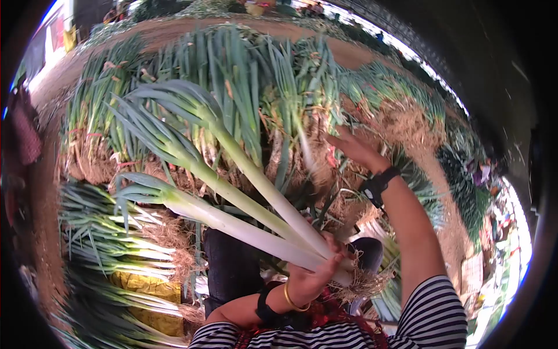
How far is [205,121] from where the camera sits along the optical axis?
0.29 meters

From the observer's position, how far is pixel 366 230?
2.425 feet

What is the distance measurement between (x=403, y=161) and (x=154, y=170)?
6.601 ft

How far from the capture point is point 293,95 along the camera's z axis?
76.9 centimetres

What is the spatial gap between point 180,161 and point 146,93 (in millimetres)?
298

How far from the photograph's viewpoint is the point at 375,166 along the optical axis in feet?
1.05

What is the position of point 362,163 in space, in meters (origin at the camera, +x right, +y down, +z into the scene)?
(0.190, -0.013, 0.341)

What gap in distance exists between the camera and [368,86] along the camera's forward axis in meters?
1.74

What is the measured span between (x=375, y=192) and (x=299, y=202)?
473 millimetres

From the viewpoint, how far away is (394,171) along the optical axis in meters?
0.29

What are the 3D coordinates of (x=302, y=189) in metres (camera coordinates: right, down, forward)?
(0.145, 0.091, 0.820)

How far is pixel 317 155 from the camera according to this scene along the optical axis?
2.609 ft

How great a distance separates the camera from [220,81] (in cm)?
69.1

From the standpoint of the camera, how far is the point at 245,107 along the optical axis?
2.468ft

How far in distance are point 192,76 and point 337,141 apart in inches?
29.79

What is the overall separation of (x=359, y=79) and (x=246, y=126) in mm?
1972

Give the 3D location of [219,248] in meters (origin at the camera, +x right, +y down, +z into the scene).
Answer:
(-0.119, 0.180, 0.371)
